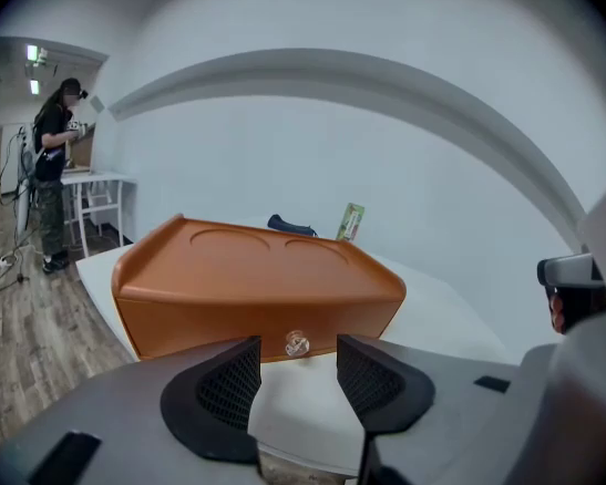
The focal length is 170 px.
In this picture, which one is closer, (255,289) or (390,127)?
(255,289)

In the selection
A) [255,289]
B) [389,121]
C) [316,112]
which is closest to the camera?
[255,289]

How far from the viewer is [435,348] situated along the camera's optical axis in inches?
7.81

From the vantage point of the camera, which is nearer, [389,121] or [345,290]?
[345,290]

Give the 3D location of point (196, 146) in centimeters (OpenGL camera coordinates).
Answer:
(-65.2, 60.5, -86.8)

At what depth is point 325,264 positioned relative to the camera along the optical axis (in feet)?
0.499

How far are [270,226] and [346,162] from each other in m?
0.444

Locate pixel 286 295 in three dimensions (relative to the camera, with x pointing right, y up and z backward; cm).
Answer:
(-1.2, -3.8, -11.7)

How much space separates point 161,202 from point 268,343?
147.2 centimetres

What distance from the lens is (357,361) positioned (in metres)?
0.073

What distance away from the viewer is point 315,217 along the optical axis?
0.778 meters

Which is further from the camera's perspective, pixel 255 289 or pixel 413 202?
pixel 413 202

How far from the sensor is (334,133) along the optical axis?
0.671 m

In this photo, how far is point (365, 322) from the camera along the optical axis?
5.39 inches

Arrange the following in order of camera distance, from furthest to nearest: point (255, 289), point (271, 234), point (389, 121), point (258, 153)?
1. point (258, 153)
2. point (389, 121)
3. point (271, 234)
4. point (255, 289)

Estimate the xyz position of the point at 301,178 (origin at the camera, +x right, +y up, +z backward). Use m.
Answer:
(-0.005, 0.296, -0.754)

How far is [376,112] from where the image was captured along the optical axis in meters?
0.602

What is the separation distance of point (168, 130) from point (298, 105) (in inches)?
38.63

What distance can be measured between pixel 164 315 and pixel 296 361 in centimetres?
12.6

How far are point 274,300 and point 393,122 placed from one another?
0.845 metres

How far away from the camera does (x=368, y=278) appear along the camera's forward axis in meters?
0.150

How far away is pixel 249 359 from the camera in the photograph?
0.252 ft

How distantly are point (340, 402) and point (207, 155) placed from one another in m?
1.162
